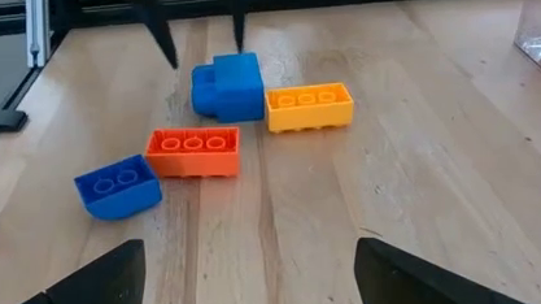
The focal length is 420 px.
Question: Given a maximum jaw aperture of 3 inches, is the blue block seen at (118, 189) too wide to be grasped between the jaws? Return a boolean.
Answer: false

Question: From the orange brick seen at (193, 152), in which camera directions and by how much does the blue block seen at (118, 189) lie? Left/right, up/down, forward/back please.
Answer: 1.9 inches to the left; 1.0 inches down; 0.8 inches back

